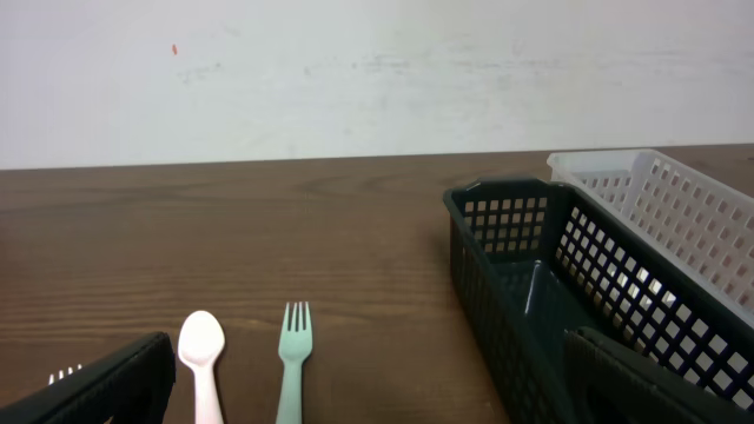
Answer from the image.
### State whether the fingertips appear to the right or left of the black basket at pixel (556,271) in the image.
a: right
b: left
b

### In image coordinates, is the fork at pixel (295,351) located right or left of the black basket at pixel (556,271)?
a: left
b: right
a

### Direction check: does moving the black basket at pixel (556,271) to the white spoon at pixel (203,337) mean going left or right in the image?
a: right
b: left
b

